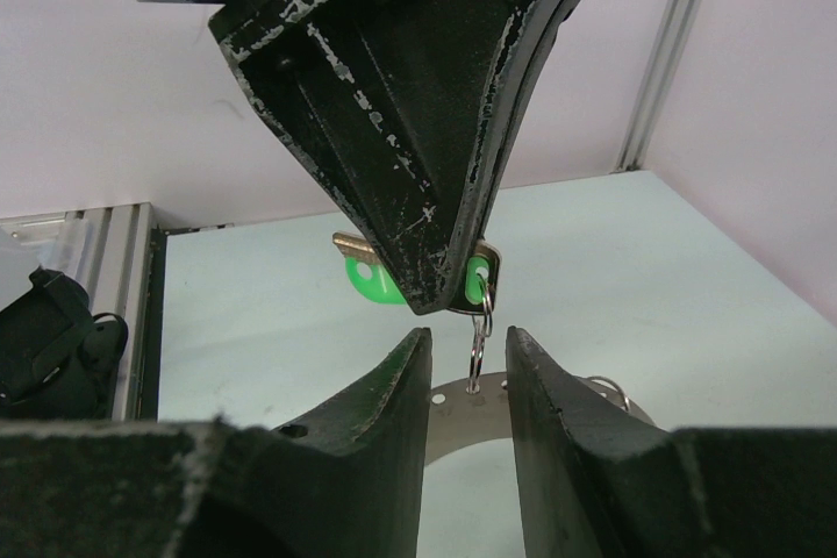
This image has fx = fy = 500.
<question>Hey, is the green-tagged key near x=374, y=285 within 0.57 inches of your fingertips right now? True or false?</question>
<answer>false</answer>
